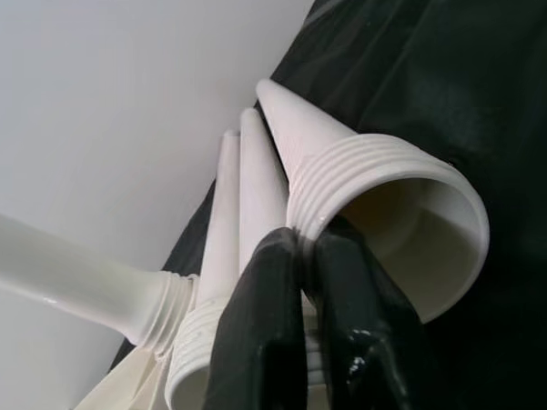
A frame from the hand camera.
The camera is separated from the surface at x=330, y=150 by 9.7 centimetres.
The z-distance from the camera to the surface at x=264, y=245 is 8.0 centimetres.
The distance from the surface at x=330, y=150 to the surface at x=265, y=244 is 3.3 centimetres.
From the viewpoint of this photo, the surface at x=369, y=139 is 9.7 centimetres away.
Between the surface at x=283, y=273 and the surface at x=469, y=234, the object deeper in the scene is the surface at x=469, y=234.
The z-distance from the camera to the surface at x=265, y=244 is 8.1 centimetres.
